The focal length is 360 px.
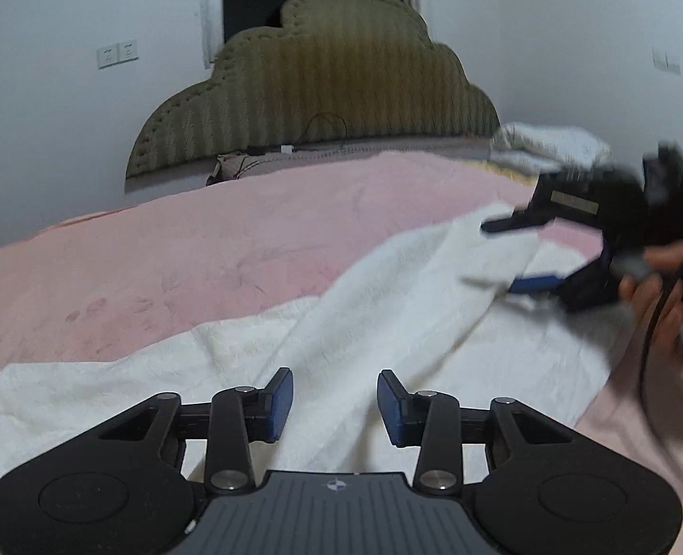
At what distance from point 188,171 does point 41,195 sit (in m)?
0.658

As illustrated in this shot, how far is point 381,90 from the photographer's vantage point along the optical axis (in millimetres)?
1512

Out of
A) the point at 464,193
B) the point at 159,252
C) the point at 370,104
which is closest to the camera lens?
the point at 159,252

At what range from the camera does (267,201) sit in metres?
0.548

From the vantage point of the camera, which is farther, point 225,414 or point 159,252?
point 159,252

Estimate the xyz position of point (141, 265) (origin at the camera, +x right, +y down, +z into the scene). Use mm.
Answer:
(-226, -16, 360)

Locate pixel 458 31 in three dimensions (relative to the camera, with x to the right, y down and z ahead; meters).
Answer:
(0.634, -1.348, 1.528)

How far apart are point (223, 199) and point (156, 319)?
345 millimetres

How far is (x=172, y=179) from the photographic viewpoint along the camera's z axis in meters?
1.301

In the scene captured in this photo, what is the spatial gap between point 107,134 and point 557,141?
1624 mm

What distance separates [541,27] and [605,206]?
2.037m

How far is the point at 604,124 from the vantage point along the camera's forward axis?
1.362 metres

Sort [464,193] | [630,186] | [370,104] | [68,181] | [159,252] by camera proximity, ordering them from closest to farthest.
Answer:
[630,186] < [159,252] < [464,193] < [68,181] < [370,104]

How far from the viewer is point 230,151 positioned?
4.399ft

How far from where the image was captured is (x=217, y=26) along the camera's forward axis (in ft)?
3.737

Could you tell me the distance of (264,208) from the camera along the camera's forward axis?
0.514 meters

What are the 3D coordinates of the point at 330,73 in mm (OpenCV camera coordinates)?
(-44, -894, 1383)

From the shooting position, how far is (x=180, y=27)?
106.3cm

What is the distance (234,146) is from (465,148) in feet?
3.578

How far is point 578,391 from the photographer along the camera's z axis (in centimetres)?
19.8

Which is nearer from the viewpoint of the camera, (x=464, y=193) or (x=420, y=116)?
(x=464, y=193)

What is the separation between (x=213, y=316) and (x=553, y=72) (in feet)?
6.923

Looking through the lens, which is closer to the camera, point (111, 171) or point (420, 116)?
point (111, 171)
